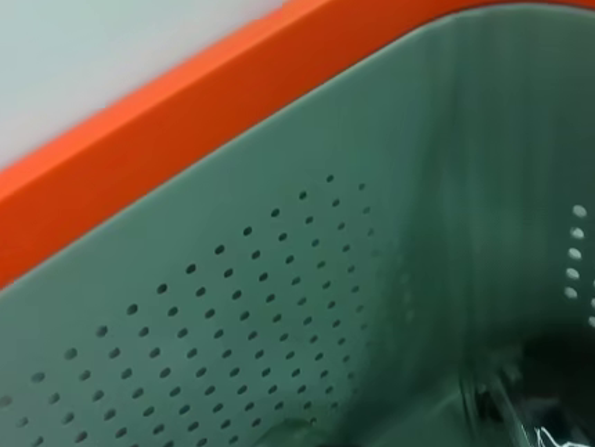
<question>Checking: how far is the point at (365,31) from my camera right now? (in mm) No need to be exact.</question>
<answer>roughly 235 mm</answer>
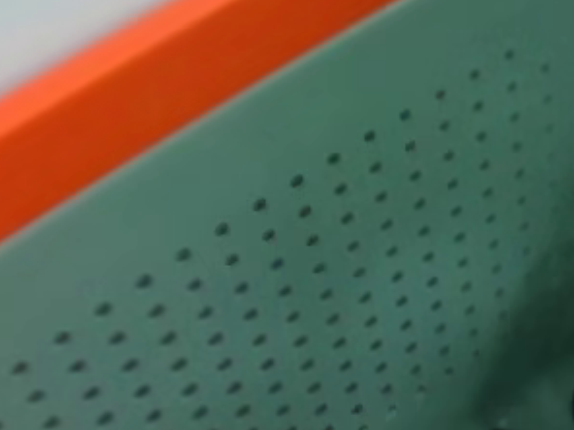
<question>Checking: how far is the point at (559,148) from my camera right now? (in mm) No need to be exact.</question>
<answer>roughly 307 mm</answer>
